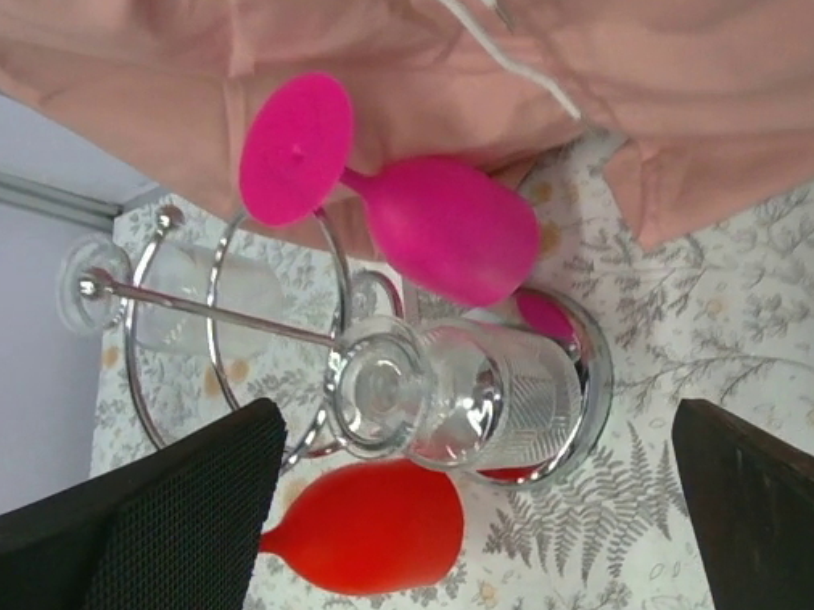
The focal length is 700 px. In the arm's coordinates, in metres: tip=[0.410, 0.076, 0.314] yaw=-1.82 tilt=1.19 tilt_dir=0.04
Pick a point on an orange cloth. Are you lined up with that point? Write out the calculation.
Orange cloth: pixel (748, 47)
Spot straight below the gripper: (799, 455)
Offset right in the image ≈ 0.022 m (measured parallel to the ground, though from here the point appears left of the landing spot)
Offset up in the image ≈ 0.184 m
Image right, in the arm's axes = (cos(yaw), sin(yaw)) = (cos(-1.82), sin(-1.82)) = (-0.247, -0.969)
Image up, in the arm's axes = (-sin(yaw), cos(yaw)) = (0.969, -0.247)
Move = offset right * image right + offset up * image up = 0.022 * (-0.247, -0.969) + 0.184 * (0.969, -0.247) = (0.173, -0.067) m
Target = tip + move = (0.410, 0.076) + (0.173, -0.067) = (0.583, 0.009) m
Distance to move = sqrt(0.173^2 + (-0.067)^2) = 0.186 m
Lined up (within 0.02 m)? 0.186 >= 0.02, so no
